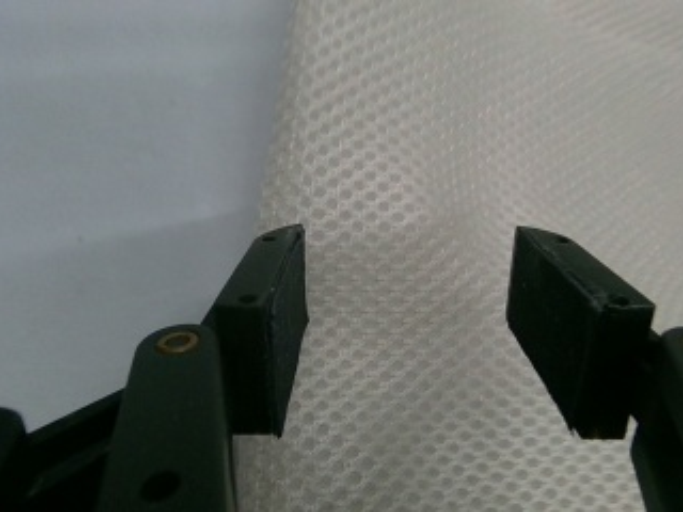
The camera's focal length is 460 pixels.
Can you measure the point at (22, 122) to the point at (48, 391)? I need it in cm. 7.5 cm
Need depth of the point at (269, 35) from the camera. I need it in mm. 157 mm
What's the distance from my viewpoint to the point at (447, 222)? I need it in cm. 15.1 cm
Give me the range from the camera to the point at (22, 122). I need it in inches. 5.3 in
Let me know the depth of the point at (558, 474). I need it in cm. 13.0 cm
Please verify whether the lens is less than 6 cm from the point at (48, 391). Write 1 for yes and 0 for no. 0
